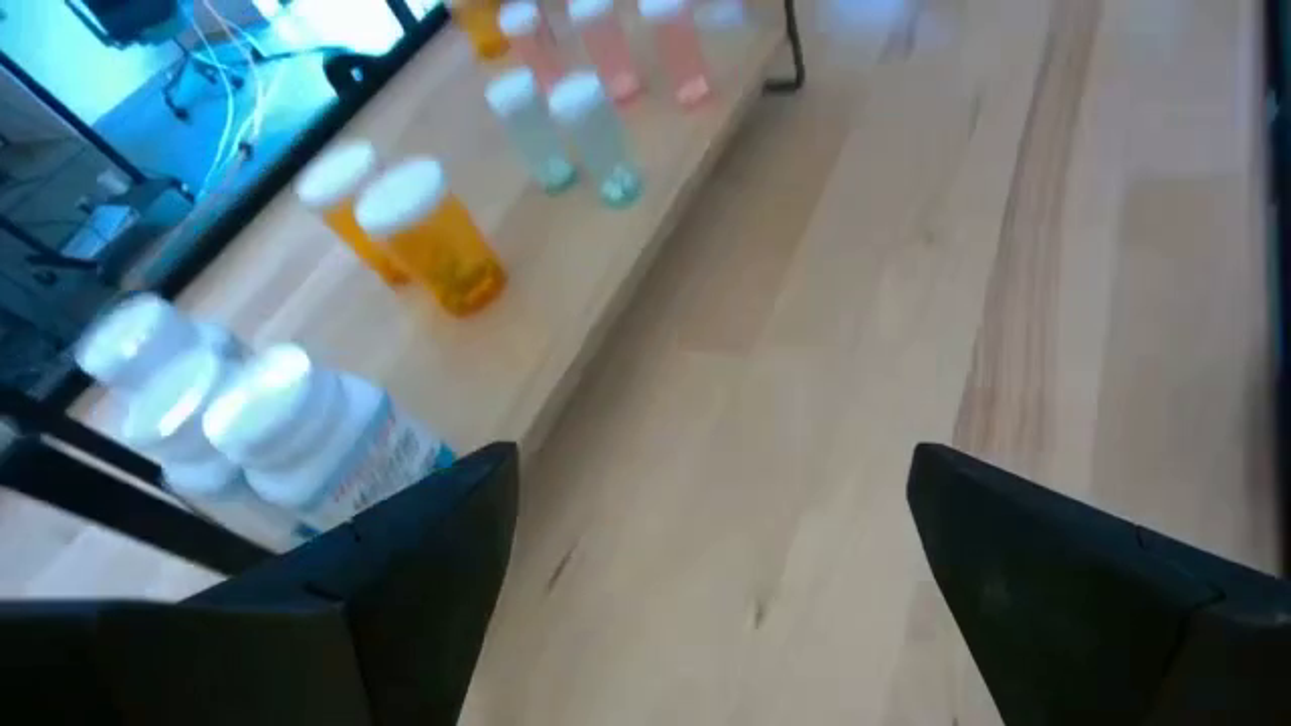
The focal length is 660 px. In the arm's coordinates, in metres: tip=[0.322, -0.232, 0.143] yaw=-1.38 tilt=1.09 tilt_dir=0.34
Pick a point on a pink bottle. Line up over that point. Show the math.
Pink bottle: at (608, 61)
Going straight down, the gripper lands at: (803, 712)
Error right in the image ≈ -0.055 m
Error up in the image ≈ 0.341 m
Image right, in the arm's axes = (cos(yaw), sin(yaw)) = (cos(-1.38), sin(-1.38)) = (0.190, -0.982)
Image up, in the arm's axes = (-sin(yaw), cos(yaw)) = (0.982, 0.190)
Move = error right × image right + error up × image up = -0.055 × (0.190, -0.982) + 0.341 × (0.982, 0.190) = (0.324, 0.119) m
Target = tip + move = (0.322, -0.232) + (0.324, 0.119) = (0.646, -0.113) m
Distance to move = √(0.324² + 0.119²) = 0.345 m
Lined up to begin with (within 0.02 m)? 0.345 ≥ 0.02, so no
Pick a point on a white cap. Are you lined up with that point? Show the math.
White cap: at (406, 192)
Going straight down, the gripper lands at: (803, 712)
Error right in the image ≈ -0.134 m
Error up in the image ≈ 0.193 m
Image right, in the arm's axes = (cos(yaw), sin(yaw)) = (cos(-1.38), sin(-1.38)) = (0.190, -0.982)
Image up, in the arm's axes = (-sin(yaw), cos(yaw)) = (0.982, 0.190)
Move = error right × image right + error up × image up = -0.134 × (0.190, -0.982) + 0.193 × (0.982, 0.190) = (0.164, 0.168) m
Target = tip + move = (0.322, -0.232) + (0.164, 0.168) = (0.486, -0.064) m
Distance to move = √(0.164² + 0.168²) = 0.235 m
Lined up (within 0.02 m)? 0.235 ≥ 0.02, so no
